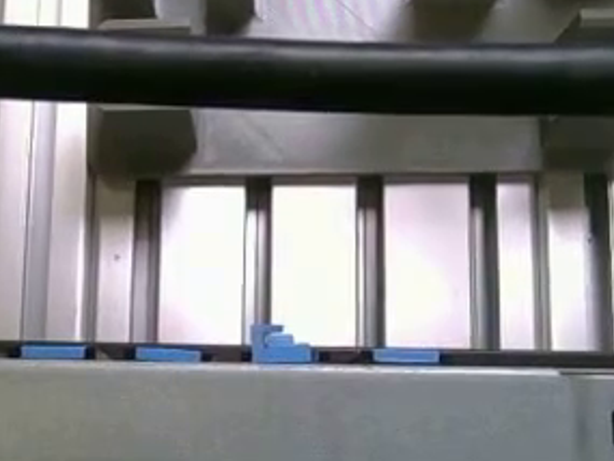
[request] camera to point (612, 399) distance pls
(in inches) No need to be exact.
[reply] 5 inches
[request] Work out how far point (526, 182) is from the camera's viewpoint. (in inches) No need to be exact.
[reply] 12 inches
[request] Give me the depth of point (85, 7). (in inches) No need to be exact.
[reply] 12 inches
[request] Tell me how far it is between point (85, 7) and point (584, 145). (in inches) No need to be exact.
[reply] 7 inches
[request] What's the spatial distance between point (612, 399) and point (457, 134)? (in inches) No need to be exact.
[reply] 8 inches
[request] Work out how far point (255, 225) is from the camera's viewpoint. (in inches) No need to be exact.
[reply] 12 inches
